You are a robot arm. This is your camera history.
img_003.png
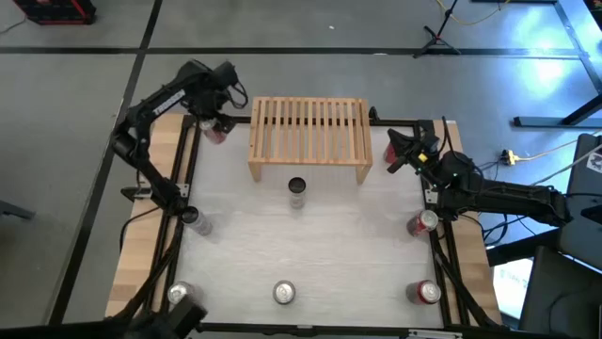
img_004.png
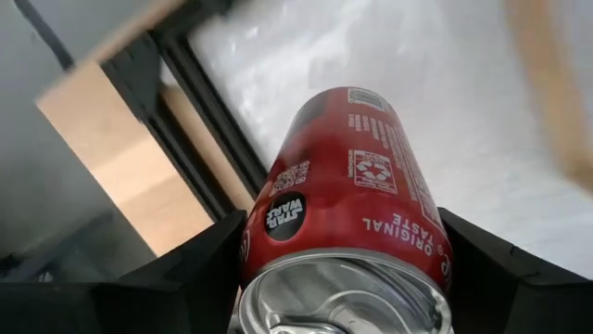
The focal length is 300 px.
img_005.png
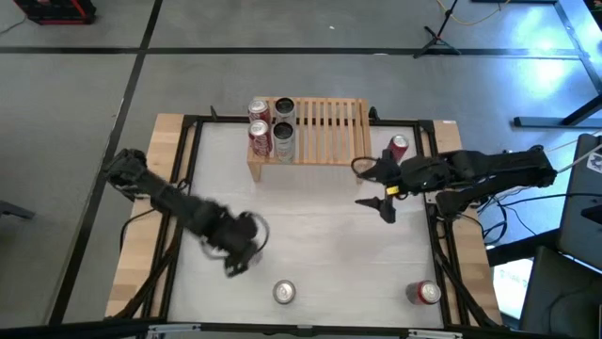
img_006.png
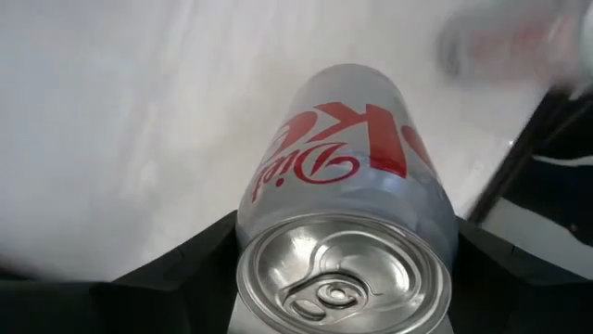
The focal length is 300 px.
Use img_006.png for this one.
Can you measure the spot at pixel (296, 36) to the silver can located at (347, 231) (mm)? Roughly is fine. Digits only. 217
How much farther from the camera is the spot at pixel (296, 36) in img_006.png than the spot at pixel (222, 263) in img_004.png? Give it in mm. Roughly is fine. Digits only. 172
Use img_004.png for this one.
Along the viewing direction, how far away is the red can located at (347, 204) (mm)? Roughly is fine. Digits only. 74
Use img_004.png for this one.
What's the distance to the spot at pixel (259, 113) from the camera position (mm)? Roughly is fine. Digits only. 283
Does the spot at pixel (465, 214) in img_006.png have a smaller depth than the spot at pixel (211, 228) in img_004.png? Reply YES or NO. NO
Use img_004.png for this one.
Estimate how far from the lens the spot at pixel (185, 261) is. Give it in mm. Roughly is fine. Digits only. 67
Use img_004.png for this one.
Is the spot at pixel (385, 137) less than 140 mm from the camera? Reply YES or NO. YES
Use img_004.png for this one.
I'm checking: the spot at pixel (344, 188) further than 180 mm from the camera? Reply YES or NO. NO
